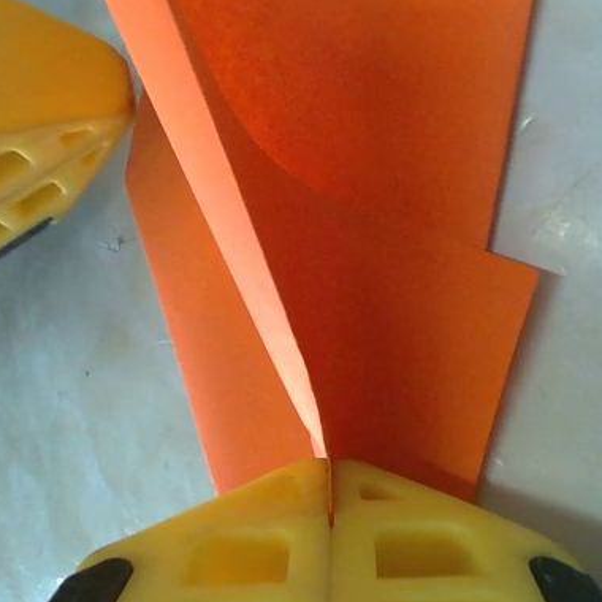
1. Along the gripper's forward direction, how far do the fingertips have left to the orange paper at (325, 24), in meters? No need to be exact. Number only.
0.04
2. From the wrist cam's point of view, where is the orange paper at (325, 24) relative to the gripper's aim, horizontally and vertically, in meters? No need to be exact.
left: 0.00 and up: 0.06
